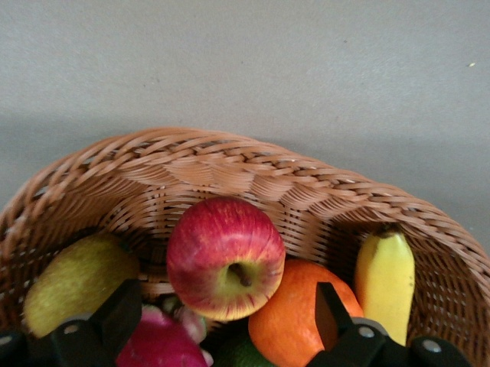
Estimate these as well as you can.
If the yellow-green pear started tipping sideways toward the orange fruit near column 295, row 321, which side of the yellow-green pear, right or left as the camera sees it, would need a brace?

right

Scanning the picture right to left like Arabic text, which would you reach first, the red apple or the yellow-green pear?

the red apple

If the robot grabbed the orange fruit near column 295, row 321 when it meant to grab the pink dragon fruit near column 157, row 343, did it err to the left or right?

right

